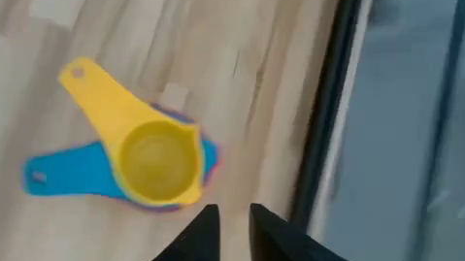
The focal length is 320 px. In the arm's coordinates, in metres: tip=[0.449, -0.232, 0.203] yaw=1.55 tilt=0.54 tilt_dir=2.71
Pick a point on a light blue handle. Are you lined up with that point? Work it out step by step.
Light blue handle: pixel (59, 173)
Going straight down, the gripper lands at: (179, 207)
Offset right in the image ≈ -0.087 m
Offset up in the image ≈ 0.025 m
Image right, in the arm's axes = (cos(yaw), sin(yaw)) = (cos(1.55), sin(1.55)) = (0.021, 1.000)
Image up, in the arm's axes = (-sin(yaw), cos(yaw)) = (-1.000, 0.021)
Move = offset right × image right + offset up × image up = -0.087 × (0.021, 1.000) + 0.025 × (-1.000, 0.021) = (-0.027, -0.086) m
New position = tip + move = (0.449, -0.232) + (-0.027, -0.086) = (0.422, -0.318) m
Length of the move = √((-0.027)² + (-0.086)²) = 0.090 m
Lined up (within 0.02 m)? 0.090 ≥ 0.02, so no
